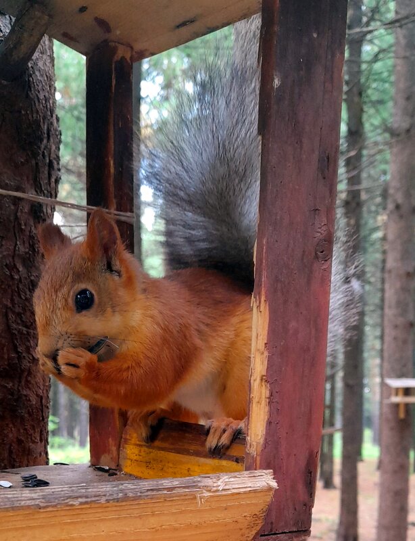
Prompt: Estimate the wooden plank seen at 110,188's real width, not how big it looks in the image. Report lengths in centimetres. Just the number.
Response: 2.2

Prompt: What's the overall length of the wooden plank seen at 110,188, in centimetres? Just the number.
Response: 21.3

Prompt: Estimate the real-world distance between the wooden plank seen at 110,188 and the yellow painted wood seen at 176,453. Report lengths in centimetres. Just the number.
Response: 13.7

